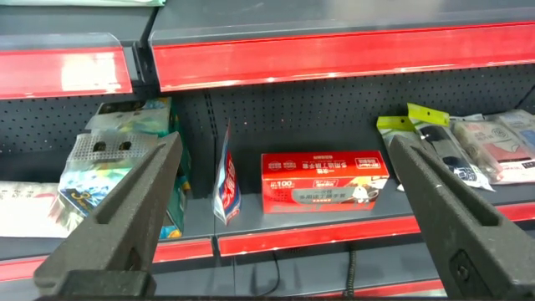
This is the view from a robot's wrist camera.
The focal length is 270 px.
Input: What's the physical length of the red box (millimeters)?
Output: 233 millimeters
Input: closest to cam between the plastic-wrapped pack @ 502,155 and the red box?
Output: the red box
